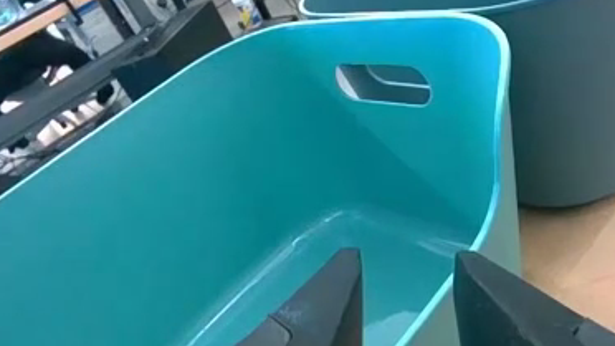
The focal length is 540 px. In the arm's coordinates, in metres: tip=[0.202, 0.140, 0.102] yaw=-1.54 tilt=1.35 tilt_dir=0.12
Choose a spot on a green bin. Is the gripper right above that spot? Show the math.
Green bin: pixel (240, 191)
Spot straight below the gripper: below the picture
Error right in the picture ≈ -0.107 m
Error up in the picture ≈ 0.165 m
Picture right, in the arm's axes = (cos(yaw), sin(yaw)) = (cos(-1.54), sin(-1.54)) = (0.031, -1.000)
Picture up, in the arm's axes = (-sin(yaw), cos(yaw)) = (1.000, 0.031)
Move = error right * picture right + error up * picture up = -0.107 * (0.031, -1.000) + 0.165 * (1.000, 0.031) = (0.162, 0.112) m
Target = tip + move = (0.202, 0.140) + (0.162, 0.112) = (0.364, 0.252) m
Distance to move = sqrt(0.162^2 + 0.112^2) = 0.197 m
Lined up (within 0.02 m)? 0.197 >= 0.02, so no
